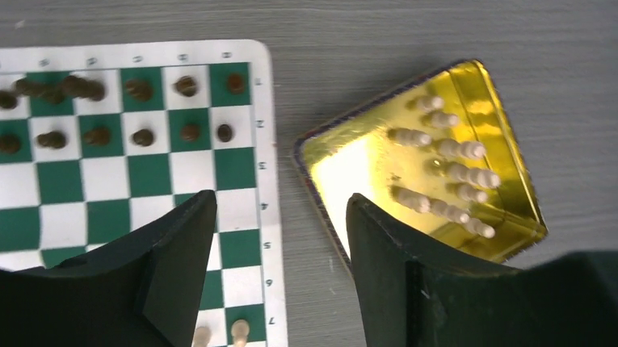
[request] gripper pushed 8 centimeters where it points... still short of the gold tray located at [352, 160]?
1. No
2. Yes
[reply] 2.
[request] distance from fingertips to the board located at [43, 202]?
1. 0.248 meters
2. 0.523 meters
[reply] 1.
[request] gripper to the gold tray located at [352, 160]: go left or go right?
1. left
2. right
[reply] 2.
